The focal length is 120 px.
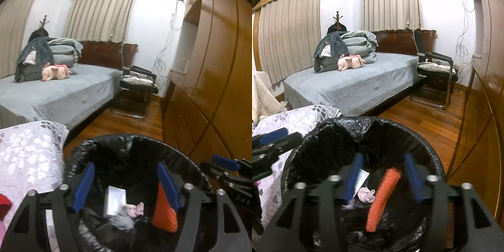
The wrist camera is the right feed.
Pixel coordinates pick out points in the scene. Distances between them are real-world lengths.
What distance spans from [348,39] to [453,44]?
1683 millimetres

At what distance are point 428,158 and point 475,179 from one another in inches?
6.96

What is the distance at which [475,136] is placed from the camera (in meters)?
0.387

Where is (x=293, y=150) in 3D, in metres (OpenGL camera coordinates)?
(-0.202, -0.057, -0.227)

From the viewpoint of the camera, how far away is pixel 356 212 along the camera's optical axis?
0.243 meters

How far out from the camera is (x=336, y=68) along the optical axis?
130.9 cm

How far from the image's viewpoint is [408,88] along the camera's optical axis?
147.6 cm

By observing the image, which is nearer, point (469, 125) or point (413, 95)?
point (469, 125)

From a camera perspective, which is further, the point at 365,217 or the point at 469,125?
the point at 469,125

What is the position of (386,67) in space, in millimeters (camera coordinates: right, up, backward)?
(77, 590, -1112)

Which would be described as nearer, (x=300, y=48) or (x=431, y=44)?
(x=431, y=44)

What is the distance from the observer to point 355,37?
113.5 centimetres

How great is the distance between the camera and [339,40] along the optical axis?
113.0 centimetres

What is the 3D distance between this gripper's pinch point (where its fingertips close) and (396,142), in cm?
18.1

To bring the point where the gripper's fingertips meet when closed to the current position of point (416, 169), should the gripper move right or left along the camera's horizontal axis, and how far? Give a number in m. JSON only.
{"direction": "right", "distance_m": 0.024}

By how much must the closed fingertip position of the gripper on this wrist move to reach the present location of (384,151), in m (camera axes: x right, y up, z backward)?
(0.012, -0.033, -0.196)

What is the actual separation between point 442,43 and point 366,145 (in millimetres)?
2213

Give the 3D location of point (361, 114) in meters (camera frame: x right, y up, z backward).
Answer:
(-0.140, 0.096, -1.000)

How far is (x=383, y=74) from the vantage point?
41.16 inches

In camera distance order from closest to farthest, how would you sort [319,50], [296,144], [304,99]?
[296,144]
[304,99]
[319,50]

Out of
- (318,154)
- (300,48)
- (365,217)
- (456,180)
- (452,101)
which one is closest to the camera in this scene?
(365,217)

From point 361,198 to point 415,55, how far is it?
7.536 ft

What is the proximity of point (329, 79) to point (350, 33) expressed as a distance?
31.65 inches

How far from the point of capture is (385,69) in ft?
3.595

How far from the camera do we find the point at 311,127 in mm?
358

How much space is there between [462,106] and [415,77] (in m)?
0.787

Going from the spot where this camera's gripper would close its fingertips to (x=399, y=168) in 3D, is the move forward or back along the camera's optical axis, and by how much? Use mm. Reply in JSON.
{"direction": "forward", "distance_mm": 162}
